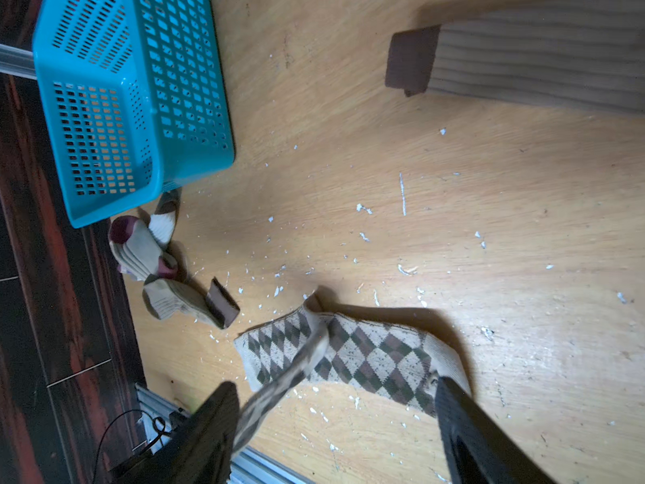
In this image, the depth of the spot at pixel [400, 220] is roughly 22 cm.
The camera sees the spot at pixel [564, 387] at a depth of 17 cm.
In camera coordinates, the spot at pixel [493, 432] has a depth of 7 cm.
